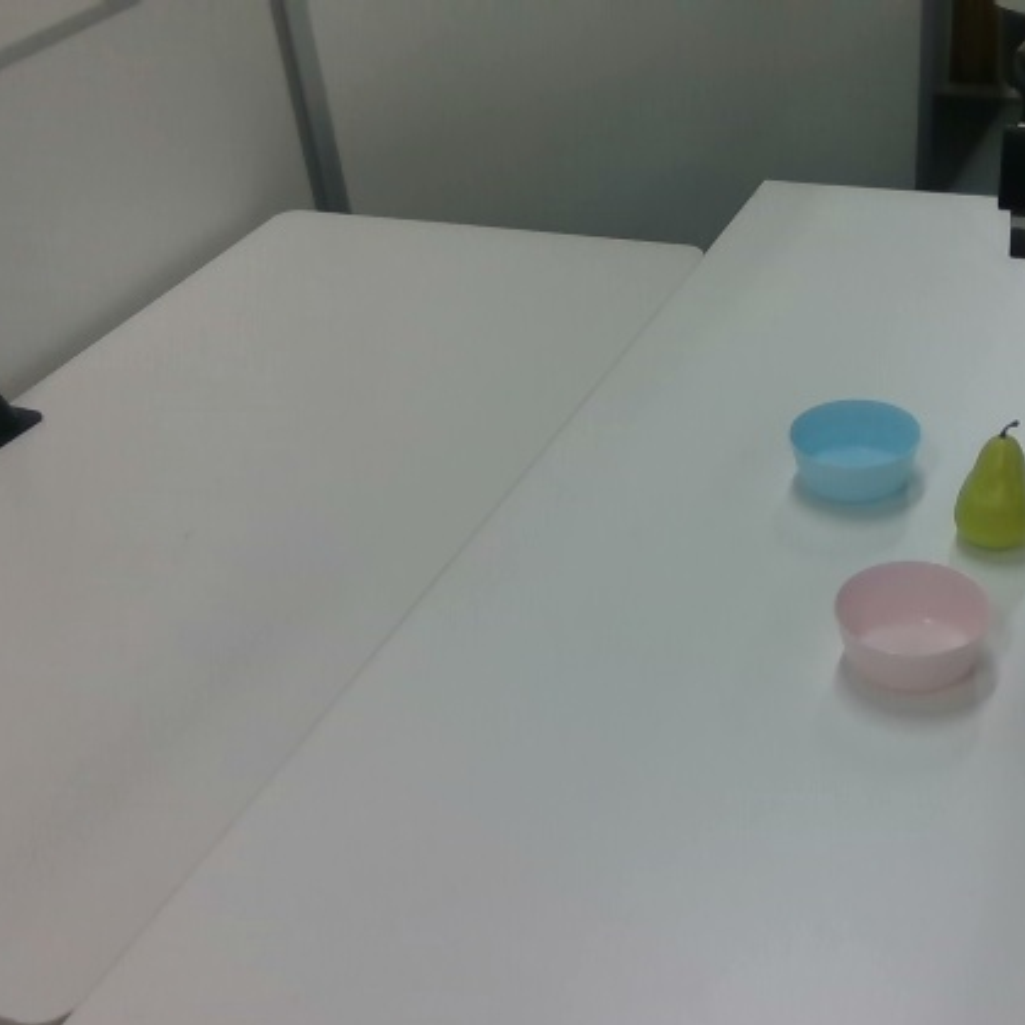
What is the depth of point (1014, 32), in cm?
100.0
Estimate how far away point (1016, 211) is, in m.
1.029
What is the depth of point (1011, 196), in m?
1.046
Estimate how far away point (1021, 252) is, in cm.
106.5
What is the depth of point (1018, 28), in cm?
99.8
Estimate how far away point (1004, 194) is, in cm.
102.6
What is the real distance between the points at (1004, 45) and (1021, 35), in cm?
2.2
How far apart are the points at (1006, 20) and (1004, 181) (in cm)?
10.7
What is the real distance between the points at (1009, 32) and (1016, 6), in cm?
2.5
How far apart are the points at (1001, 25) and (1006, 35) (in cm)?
0.9
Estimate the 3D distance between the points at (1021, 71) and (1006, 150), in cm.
5.3
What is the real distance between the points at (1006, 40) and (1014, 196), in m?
0.103
